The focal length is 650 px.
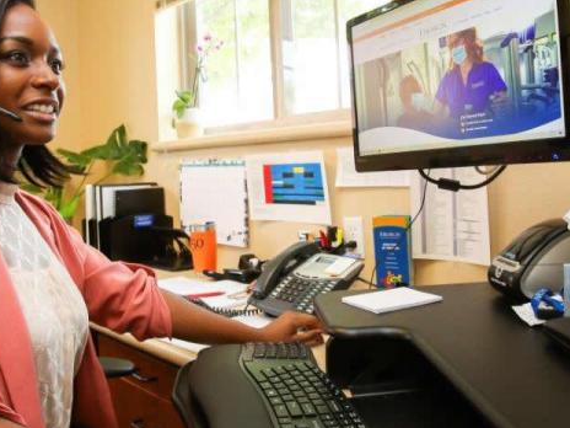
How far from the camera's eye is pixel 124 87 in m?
2.85

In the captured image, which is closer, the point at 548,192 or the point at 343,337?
the point at 343,337

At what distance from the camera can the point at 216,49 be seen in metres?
2.51

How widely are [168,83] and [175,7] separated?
0.95 feet

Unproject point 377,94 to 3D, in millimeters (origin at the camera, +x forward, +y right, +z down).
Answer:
(1332, 188, -242)

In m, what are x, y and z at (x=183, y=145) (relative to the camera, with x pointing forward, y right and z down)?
(2.41, -0.38, -0.25)

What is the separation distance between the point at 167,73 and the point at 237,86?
0.35 meters

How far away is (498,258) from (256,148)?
1.14 m

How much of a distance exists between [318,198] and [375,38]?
60cm

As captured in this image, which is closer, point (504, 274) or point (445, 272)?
point (504, 274)

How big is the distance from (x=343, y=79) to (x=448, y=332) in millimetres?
1320

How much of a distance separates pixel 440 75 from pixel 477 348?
0.57 meters

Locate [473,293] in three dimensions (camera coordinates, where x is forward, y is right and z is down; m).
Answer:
(1.10, 0.32, 0.14)

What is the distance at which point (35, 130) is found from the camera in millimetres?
1045

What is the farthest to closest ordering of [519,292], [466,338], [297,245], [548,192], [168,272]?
1. [168,272]
2. [297,245]
3. [548,192]
4. [519,292]
5. [466,338]

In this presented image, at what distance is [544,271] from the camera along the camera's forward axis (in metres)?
0.99

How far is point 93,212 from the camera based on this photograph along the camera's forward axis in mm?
2368

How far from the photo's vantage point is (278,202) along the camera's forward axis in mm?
1971

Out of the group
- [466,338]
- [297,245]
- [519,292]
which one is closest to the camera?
[466,338]

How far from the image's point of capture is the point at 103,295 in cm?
122

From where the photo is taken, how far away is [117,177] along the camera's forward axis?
2876mm

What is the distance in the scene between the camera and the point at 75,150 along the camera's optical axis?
10.6 ft

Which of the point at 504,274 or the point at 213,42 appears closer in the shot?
the point at 504,274
